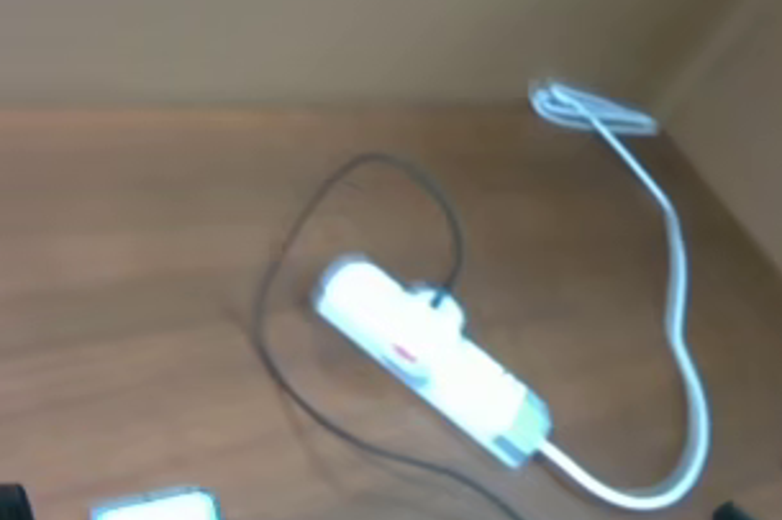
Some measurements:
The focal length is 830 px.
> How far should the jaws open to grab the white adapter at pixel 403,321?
The white adapter at pixel 403,321 has a width of 64 mm.
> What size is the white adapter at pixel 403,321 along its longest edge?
In the real world, the longest dimension of the white adapter at pixel 403,321 is about 216 mm.
